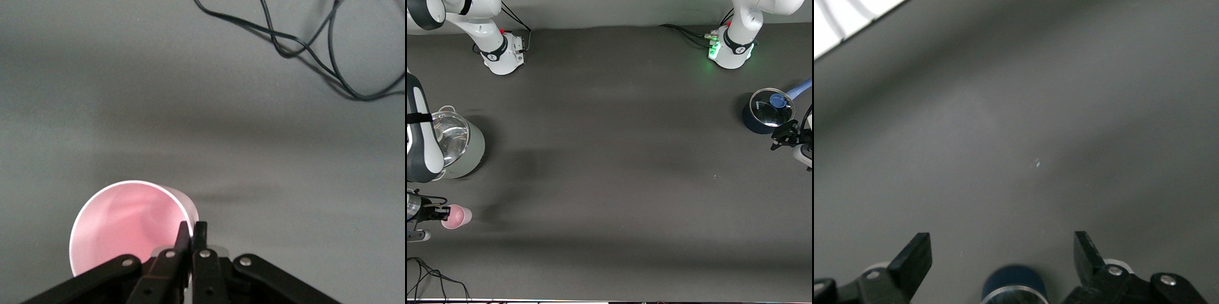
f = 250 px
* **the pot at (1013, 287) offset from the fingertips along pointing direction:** 34.1 centimetres.
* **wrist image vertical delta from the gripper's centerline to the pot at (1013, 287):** 25.5 centimetres down.
